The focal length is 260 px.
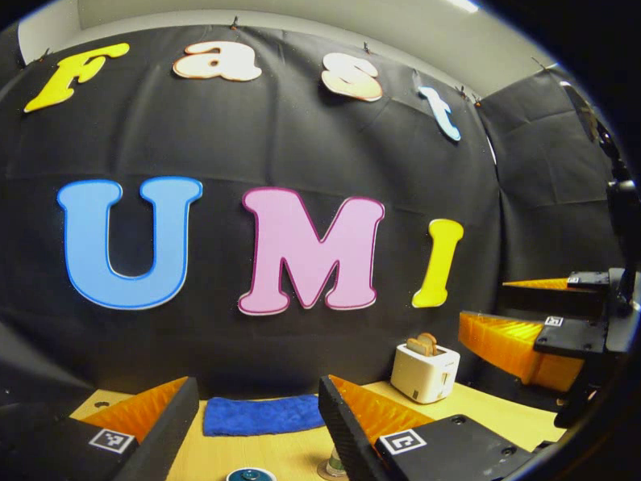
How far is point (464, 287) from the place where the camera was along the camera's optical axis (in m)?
0.767

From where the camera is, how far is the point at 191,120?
48.2 centimetres

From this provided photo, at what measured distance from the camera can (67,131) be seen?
1.077 ft

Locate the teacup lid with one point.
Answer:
[251, 480]

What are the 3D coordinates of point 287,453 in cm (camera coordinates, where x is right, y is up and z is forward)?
(-2.6, -49.5, 35.4)

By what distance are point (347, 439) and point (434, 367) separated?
0.621 m

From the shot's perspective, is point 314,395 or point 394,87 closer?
point 314,395

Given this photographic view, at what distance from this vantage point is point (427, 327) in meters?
0.735

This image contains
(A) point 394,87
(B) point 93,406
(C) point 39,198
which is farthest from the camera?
(A) point 394,87

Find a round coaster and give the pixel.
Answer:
(327, 476)

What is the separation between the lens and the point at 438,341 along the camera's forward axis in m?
0.752

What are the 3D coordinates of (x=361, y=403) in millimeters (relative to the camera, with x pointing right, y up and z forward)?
(27, -90, 103)

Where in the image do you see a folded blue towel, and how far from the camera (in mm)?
[262, 414], 489 mm

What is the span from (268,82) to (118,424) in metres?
0.775

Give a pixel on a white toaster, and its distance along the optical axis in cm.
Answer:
(424,373), 57.1 cm

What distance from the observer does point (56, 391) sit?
0.946 feet

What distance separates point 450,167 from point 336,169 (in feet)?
1.416

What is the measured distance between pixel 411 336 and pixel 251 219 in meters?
0.617

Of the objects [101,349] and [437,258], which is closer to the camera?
[101,349]

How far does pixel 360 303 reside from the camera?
2.078ft

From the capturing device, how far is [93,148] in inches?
14.44
